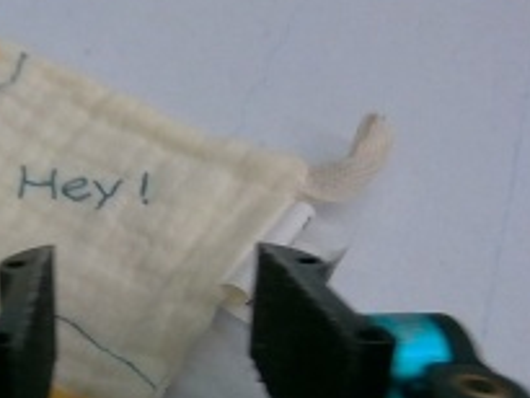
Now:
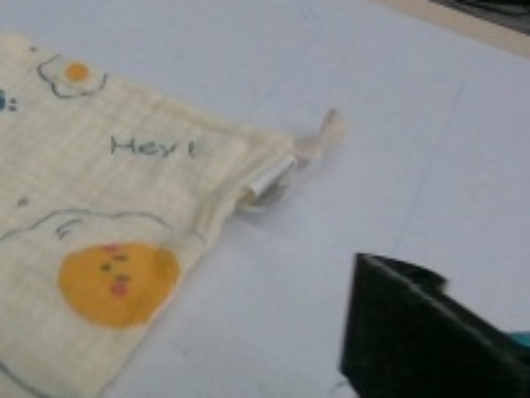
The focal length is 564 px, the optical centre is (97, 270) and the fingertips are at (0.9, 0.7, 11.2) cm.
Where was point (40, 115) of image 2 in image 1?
out of view
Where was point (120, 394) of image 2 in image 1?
out of view
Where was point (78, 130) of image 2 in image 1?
out of view
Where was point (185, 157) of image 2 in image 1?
[134, 204]
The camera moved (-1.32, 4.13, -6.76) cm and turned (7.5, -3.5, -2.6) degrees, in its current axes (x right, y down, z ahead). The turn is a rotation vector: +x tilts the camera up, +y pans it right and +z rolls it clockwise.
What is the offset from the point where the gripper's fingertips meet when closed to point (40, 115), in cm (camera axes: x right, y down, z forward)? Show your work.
Match in image 1: out of view, so can't triangulate
Depth by eye ≈ 22.5 cm
Right of the camera = (x - centre x) × depth / focal length = (40 - 97) × 22.5 / 564 = -2.3 cm
Down from the camera = (y - centre y) × depth / focal length = (115 - 270) × 22.5 / 564 = -6.2 cm
From the fingertips = (right, down, depth) - fingertips = (-2.3, -6.2, 22.5) - (0.9, 0.7, 11.2) = (-3.2, -6.9, 11.3) cm
Between the fingers? no
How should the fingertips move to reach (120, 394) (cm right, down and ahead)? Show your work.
Match in image 1: out of view, so can't triangulate
Depth by eye ≈ 15.5 cm
Right of the camera = (x - centre x) × depth / focal length = (120 - 97) × 15.5 / 564 = 0.6 cm
Down from the camera = (y - centre y) × depth / focal length = (394 - 270) × 15.5 / 564 = 3.4 cm
From the fingertips = (right, down, depth) - fingertips = (0.6, 3.4, 15.5) - (0.9, 0.7, 11.2) = (-0.3, 2.7, 4.3) cm
Between the fingers? no
